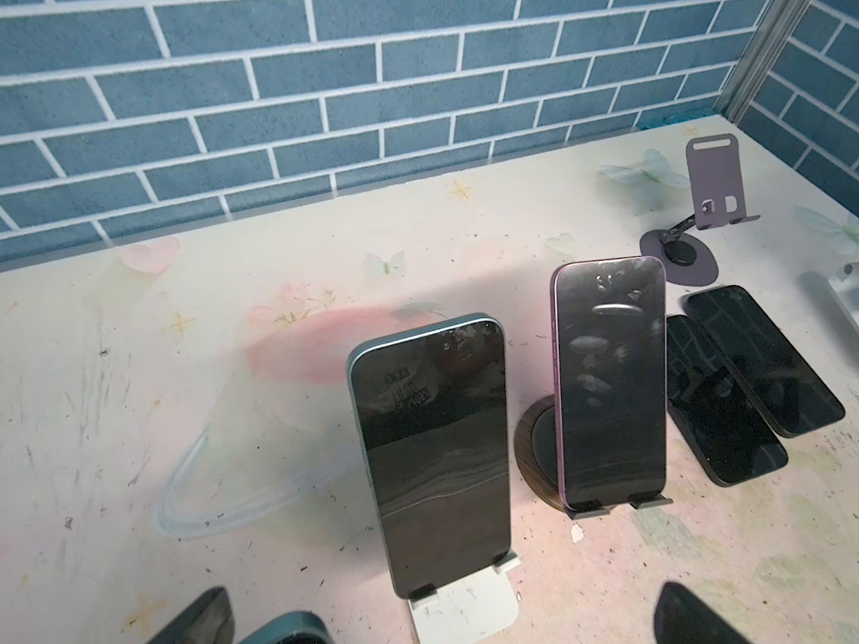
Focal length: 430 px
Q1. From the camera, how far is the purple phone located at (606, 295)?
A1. Roughly 25.2 centimetres.

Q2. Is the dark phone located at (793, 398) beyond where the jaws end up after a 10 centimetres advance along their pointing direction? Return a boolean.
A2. True

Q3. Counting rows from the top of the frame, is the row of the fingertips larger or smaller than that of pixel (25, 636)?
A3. The row number is smaller for the fingertips.

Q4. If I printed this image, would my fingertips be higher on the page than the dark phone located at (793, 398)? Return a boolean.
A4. False.

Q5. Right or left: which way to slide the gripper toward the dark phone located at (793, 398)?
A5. Easy: right.

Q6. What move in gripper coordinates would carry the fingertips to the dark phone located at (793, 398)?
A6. Move 30.7 centimetres to the right, 11.7 centimetres down and 25.1 centimetres forward.

